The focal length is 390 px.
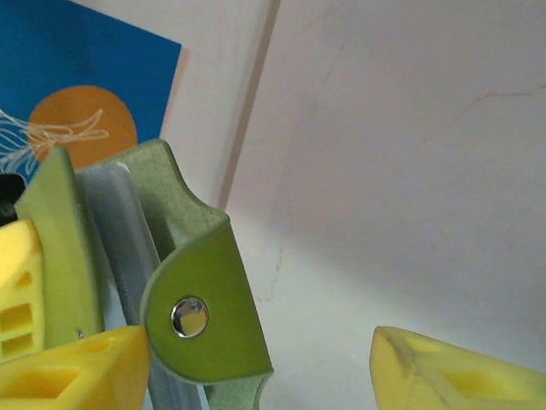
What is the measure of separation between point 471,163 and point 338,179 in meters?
0.152

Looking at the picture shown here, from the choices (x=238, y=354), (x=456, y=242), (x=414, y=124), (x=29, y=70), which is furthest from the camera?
(x=29, y=70)

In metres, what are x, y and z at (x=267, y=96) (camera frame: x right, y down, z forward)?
(-0.009, -0.172, 0.618)

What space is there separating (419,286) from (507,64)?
18.2cm

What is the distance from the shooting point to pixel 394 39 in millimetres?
403

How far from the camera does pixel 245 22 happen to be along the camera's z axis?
674 millimetres

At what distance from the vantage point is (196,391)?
0.111 m

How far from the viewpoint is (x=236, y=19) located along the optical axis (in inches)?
26.17

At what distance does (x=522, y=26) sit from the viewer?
0.293 meters

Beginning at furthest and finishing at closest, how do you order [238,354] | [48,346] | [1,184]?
[1,184] > [48,346] > [238,354]

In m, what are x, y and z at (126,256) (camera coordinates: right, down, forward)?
(-0.039, 0.014, 0.102)

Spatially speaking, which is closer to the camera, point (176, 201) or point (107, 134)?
point (176, 201)

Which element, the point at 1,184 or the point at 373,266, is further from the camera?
the point at 373,266

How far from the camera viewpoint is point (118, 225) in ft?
0.336

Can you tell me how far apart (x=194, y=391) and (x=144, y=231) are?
0.049 metres

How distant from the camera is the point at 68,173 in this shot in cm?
9.5

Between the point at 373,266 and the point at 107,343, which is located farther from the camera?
the point at 373,266

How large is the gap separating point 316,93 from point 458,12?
0.641ft

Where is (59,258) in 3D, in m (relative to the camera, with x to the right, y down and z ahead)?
(-0.064, 0.016, 0.112)

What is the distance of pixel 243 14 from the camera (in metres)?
0.669

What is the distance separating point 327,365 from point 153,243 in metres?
0.338

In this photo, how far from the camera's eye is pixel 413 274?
13.03 inches

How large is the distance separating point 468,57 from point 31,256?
343mm
